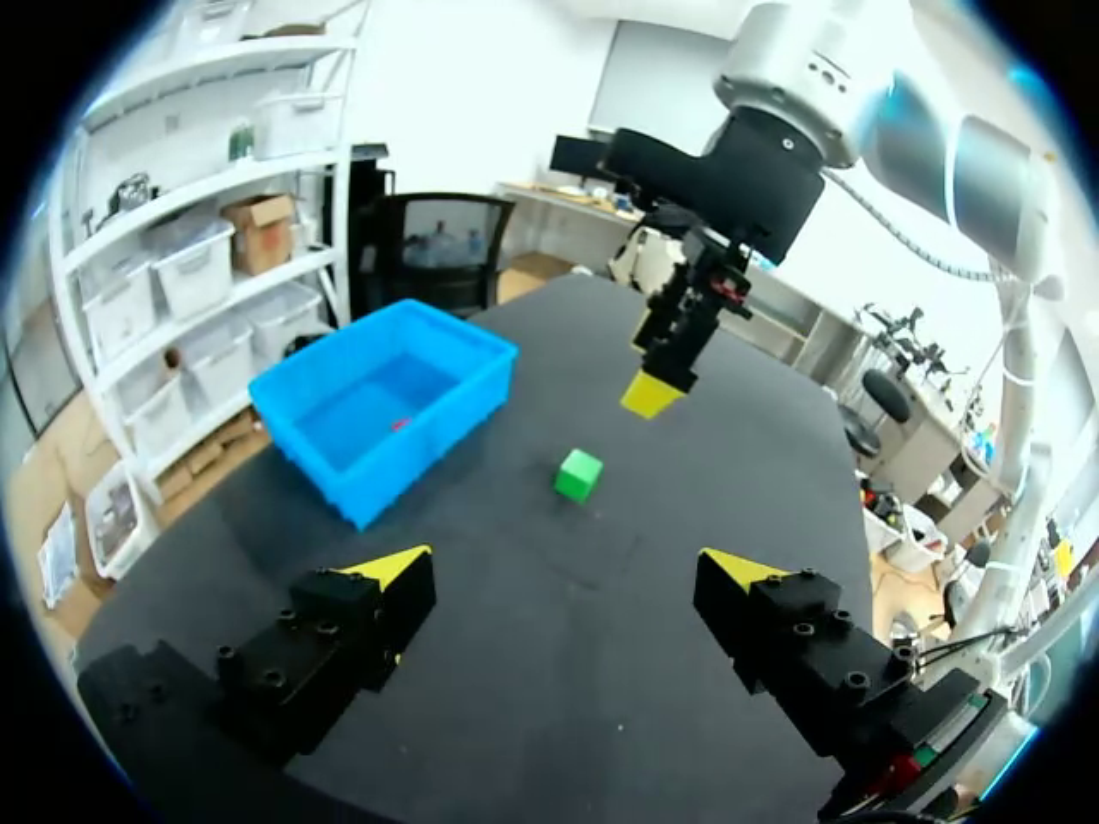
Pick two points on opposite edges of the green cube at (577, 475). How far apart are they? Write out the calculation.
True span ≈ 4.4 cm
Opposite edges: (566, 496), (590, 454)
Span in the image = √((590 - 566)² + (496 - 454)²) = 48 px
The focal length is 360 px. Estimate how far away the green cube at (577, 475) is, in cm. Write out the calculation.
Depth = focal length × true span / span in the image = 360 × 4.4 / 48 = 33.0 cm
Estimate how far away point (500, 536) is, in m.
0.28
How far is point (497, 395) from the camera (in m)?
0.38
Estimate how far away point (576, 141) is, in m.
2.41
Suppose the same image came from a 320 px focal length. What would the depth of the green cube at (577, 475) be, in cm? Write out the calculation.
Depth = focal length × true span / span in the image = 320 × 4.4 / 48 = 29.3 cm
